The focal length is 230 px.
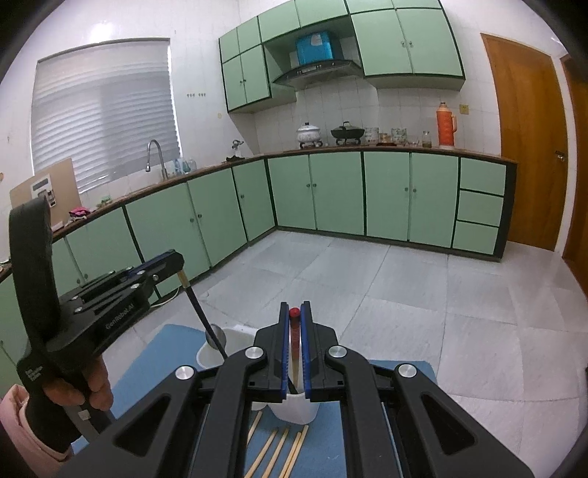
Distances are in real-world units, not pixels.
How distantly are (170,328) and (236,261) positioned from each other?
4.604ft

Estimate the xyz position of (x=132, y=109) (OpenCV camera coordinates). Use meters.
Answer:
(-1.386, -1.208, 1.278)

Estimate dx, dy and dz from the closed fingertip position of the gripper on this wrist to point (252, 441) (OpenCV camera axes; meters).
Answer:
(-0.061, 0.235, 0.102)

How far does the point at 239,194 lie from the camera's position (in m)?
1.846

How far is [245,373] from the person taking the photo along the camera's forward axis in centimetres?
6.4

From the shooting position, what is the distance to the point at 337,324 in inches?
42.71

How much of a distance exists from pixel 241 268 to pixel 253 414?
149.9 centimetres

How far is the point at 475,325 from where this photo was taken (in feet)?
2.748

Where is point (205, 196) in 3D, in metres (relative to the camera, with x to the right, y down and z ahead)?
(-0.656, -0.401, 1.552)

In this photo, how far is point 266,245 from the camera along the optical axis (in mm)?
2061

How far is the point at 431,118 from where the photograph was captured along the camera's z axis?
4.847 ft

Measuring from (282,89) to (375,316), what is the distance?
7.209ft

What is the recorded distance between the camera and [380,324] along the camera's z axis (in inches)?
40.44

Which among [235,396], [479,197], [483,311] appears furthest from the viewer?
[479,197]

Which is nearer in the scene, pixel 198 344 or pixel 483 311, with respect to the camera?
pixel 198 344

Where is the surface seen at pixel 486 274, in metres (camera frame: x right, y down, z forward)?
(1.353, 0.167, 1.158)

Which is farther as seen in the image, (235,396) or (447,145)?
(447,145)

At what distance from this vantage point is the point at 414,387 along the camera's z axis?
0.172ft

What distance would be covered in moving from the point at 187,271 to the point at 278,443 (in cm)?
150.2

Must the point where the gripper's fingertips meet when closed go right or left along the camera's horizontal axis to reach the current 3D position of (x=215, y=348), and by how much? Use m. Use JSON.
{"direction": "left", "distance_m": 0.106}

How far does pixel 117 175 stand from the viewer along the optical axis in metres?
1.328

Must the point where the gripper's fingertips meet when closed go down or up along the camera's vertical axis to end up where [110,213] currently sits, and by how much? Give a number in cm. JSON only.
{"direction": "up", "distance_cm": 25.6}

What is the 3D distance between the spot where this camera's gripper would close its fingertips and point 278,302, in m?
1.207

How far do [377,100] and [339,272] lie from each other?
1.637 m

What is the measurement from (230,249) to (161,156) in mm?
1013

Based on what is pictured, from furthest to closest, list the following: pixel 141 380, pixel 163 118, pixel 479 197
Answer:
pixel 163 118, pixel 479 197, pixel 141 380

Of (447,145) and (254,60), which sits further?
(254,60)
